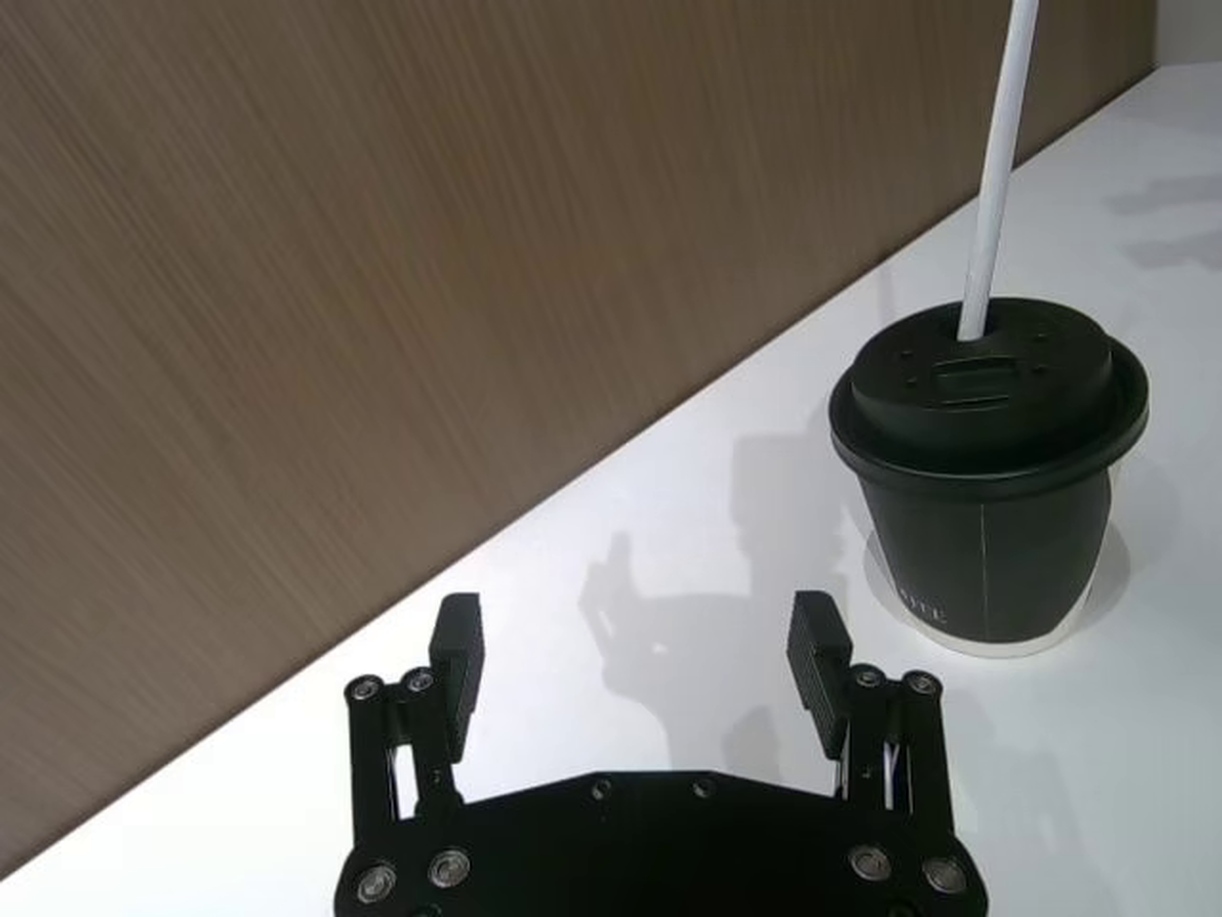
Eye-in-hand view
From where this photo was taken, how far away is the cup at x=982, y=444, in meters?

Roughly 0.208 m

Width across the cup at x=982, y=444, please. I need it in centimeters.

Roughly 8.9 cm

